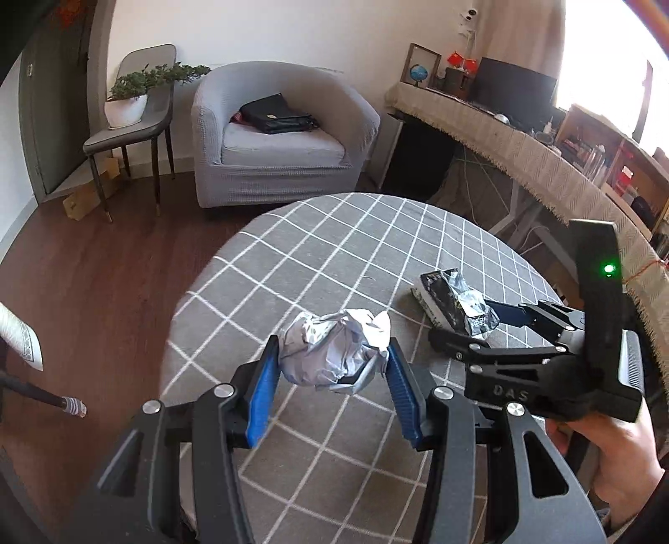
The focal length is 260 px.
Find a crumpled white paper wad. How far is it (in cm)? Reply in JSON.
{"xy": [335, 352], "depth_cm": 9.6}
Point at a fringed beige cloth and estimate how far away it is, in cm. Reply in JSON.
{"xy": [523, 147], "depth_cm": 64.3}
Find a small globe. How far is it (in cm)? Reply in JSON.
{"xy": [418, 75], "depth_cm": 114.1}
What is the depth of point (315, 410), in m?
0.140
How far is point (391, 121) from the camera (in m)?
1.281
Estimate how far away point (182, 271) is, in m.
0.808
